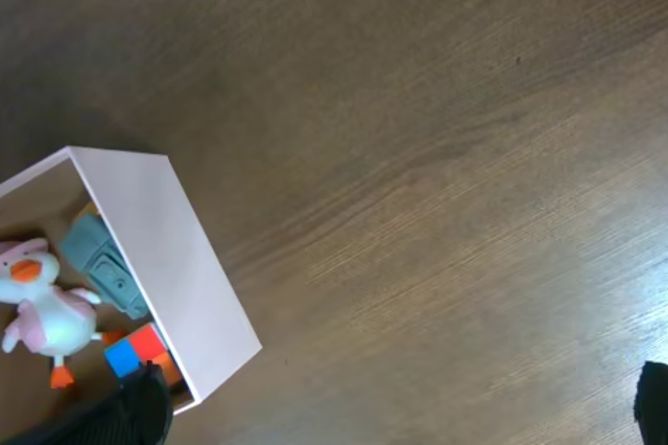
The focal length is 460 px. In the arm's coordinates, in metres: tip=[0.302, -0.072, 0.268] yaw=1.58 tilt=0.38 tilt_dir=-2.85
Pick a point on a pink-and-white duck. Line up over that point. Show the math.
Pink-and-white duck: pixel (17, 269)
Where the gripper would land: (432, 244)
Gap right in the image ≈ -0.325 m
Gap up in the image ≈ -0.019 m
Image right, in the arm's axes = (cos(yaw), sin(yaw)) = (cos(1.58), sin(1.58)) = (-0.009, 1.000)
Image up, in the arm's axes = (-sin(yaw), cos(yaw)) = (-1.000, -0.009)
Move = gap right × image right + gap up × image up = -0.325 × (-0.009, 1.000) + (-0.019) × (-1.000, -0.009) = (0.022, -0.325) m
Goal = tip + move = (0.302, -0.072) + (0.022, -0.325) = (0.324, -0.397) m
Length of the move = √(0.022² + (-0.325)²) = 0.326 m
Already lined up (within 0.02 m)? 0.326 ≥ 0.02, so no
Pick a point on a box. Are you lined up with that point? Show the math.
Box: pixel (2, 400)
Where the gripper would land: (432, 244)
Gap right in the image ≈ -0.335 m
Gap up in the image ≈ -0.123 m
Image right, in the arm's axes = (cos(yaw), sin(yaw)) = (cos(1.58), sin(1.58)) = (-0.009, 1.000)
Image up, in the arm's axes = (-sin(yaw), cos(yaw)) = (-1.000, -0.009)
Move = gap right × image right + gap up × image up = -0.335 × (-0.009, 1.000) + (-0.123) × (-1.000, -0.009) = (0.126, -0.334) m
Goal = tip + move = (0.302, -0.072) + (0.126, -0.334) = (0.428, -0.406) m
Length of the move = √(0.126² + (-0.334)²) = 0.357 m
Lined up (within 0.02 m)? 0.357 ≥ 0.02, so no
